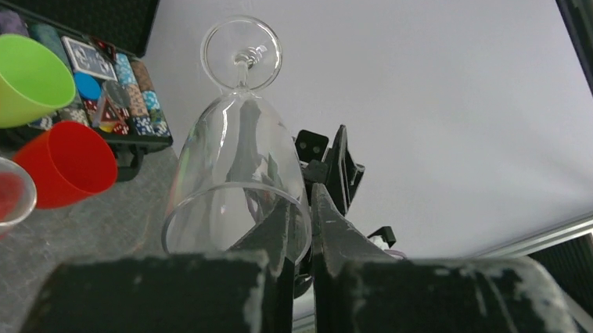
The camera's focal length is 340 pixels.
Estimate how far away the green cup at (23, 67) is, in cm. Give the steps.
Real size ≈ 8.8 cm
Opposite edges: (17, 34), (34, 119)
Size in the image = √((34 − 17)² + (119 − 34)²) = 87 px
Depth = focal length × real size ÷ size in the image = 340 × 8.8 ÷ 87 = 34.4 cm
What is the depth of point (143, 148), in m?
0.656
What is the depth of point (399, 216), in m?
0.832
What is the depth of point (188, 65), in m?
0.833
